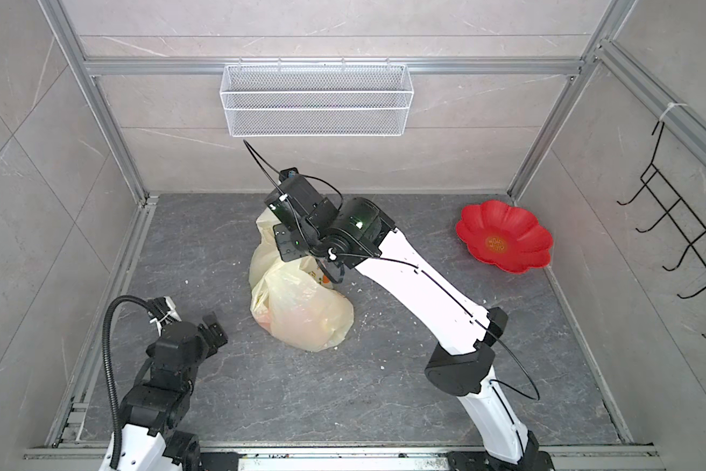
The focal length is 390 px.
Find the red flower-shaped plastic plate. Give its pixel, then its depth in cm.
(508, 237), 112.3 cm
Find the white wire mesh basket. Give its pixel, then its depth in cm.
(376, 104), 89.8 cm
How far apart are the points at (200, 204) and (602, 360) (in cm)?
113.4
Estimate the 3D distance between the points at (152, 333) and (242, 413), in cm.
29.7
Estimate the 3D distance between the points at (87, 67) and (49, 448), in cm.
85.1
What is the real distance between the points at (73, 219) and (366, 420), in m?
0.806
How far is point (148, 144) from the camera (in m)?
1.120
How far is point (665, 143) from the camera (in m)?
0.758
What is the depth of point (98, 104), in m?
0.987
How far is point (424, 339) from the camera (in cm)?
93.1
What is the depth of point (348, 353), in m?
0.907
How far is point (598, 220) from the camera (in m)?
0.939
